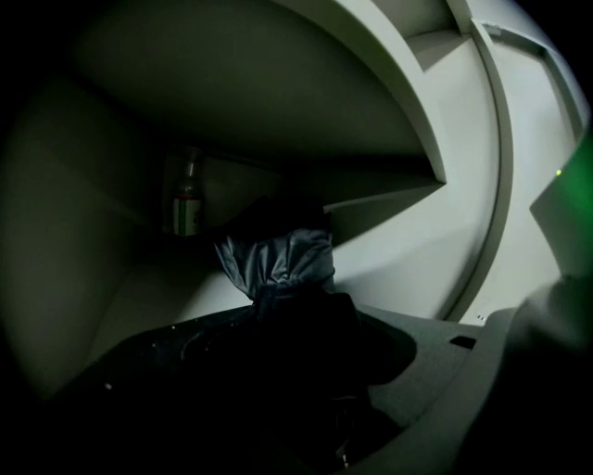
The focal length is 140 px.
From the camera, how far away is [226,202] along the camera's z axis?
0.325 meters

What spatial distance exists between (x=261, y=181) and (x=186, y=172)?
180 mm

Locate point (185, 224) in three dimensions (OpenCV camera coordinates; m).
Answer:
(-0.239, -0.026, 0.252)

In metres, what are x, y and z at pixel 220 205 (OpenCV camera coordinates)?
(-0.193, -0.078, 0.321)

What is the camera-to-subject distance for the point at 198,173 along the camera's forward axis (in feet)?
0.852

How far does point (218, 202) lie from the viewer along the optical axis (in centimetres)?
31.6

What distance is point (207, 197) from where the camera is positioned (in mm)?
300

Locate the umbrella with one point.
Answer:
(277, 259)

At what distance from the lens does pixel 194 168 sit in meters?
0.242

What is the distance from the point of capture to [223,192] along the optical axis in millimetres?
316

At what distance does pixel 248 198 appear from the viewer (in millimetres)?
345

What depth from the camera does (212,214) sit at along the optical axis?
1.042 ft

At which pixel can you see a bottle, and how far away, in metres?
(186, 197), 0.236 metres
